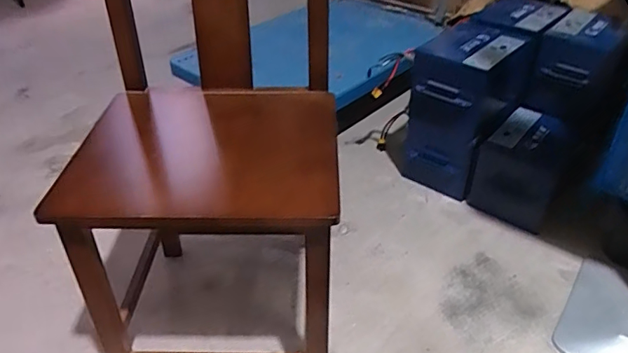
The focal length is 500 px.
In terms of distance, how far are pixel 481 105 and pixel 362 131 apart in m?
0.631

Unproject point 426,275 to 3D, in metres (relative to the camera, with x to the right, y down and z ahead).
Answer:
(0.252, 0.222, 1.118)

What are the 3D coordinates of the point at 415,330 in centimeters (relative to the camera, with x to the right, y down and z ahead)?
(20.4, 31.0, 100.5)

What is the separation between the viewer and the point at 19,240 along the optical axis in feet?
4.044

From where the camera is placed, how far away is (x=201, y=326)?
104.6 centimetres

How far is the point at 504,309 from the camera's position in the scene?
1.039 m

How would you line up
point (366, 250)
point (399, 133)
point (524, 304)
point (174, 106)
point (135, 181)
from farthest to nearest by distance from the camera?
point (399, 133), point (366, 250), point (524, 304), point (174, 106), point (135, 181)

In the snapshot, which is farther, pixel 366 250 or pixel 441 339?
pixel 366 250

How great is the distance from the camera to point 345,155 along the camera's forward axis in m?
1.573

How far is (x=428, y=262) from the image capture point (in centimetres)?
115.0

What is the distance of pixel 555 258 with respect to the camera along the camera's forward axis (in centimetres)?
114.0

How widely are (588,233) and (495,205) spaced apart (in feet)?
0.695

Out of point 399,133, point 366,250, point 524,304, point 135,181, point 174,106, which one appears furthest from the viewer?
point 399,133

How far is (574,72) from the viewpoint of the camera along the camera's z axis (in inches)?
49.41

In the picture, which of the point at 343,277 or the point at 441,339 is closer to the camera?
the point at 441,339

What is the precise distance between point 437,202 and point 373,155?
0.977ft

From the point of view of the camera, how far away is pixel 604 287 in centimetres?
105.3

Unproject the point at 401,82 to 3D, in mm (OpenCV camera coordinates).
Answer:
(309, -329, 1756)

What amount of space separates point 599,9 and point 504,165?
0.574 meters

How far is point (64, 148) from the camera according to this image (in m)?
1.534

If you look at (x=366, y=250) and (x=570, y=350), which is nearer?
(x=570, y=350)

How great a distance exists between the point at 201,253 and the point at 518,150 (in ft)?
2.602

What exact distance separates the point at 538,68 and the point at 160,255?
1054 millimetres
